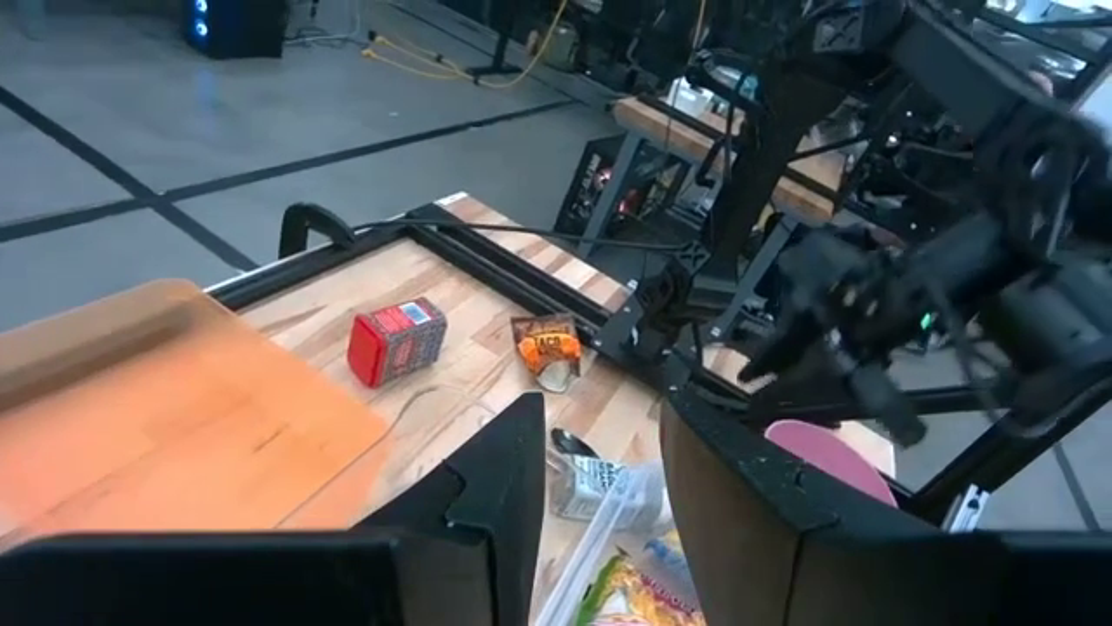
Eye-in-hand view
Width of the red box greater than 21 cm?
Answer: No.
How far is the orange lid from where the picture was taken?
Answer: Looks like 45.2 cm.
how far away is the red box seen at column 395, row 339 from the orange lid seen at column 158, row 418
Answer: Roughly 19.7 cm in a straight line.
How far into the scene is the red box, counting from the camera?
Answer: Its depth is about 53.0 cm.
